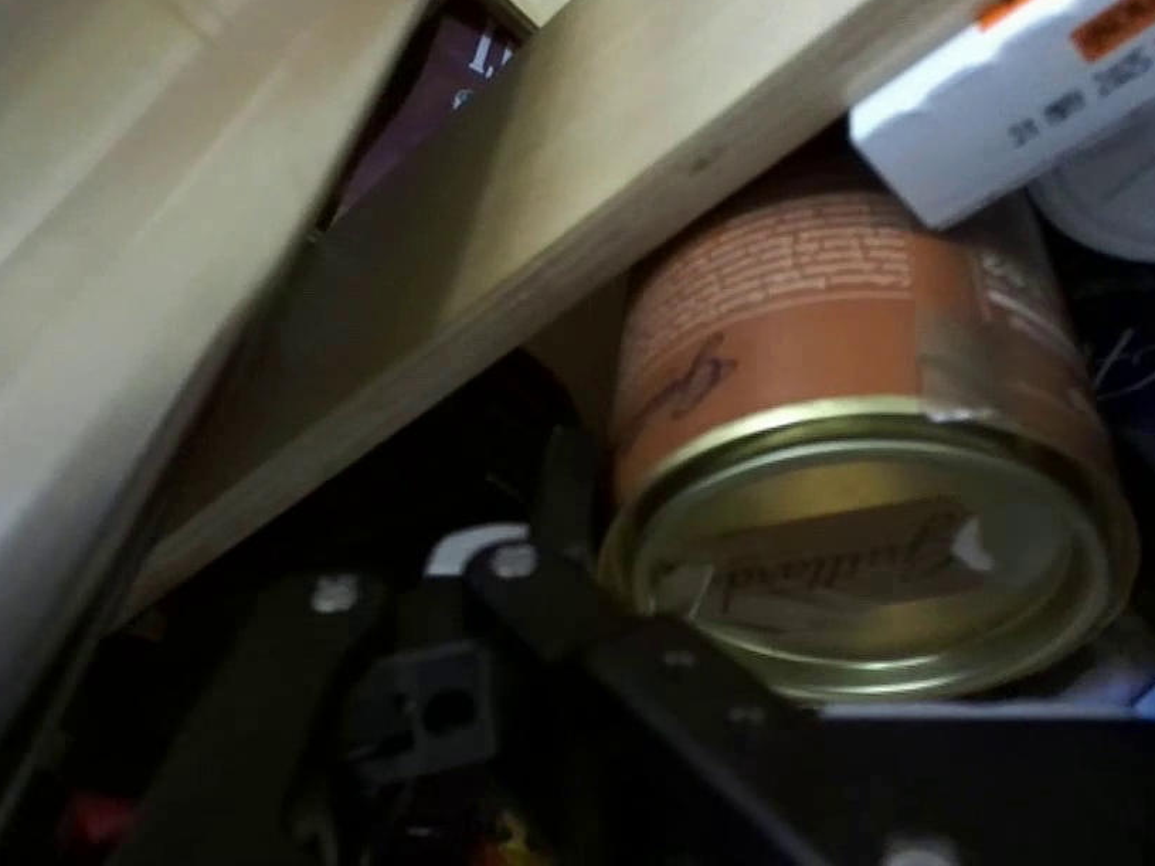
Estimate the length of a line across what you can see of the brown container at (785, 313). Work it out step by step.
Real size ~ 6.9 cm
Edge pixels: (612, 513), (1085, 358)
Apparent size = sqrt((1085 - 612)**2 + (513 - 358)**2) = 498 px
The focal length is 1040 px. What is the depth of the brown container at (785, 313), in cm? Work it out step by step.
Depth = focal length * real size / apparent size = 1040 * 6.9 / 498 = 14.4 cm
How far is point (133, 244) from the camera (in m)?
0.124
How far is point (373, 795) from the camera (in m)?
0.110
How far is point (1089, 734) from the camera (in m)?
0.093
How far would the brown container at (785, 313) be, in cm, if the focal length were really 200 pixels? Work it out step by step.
Depth = focal length * real size / apparent size = 200 * 6.9 / 498 = 2.8 cm
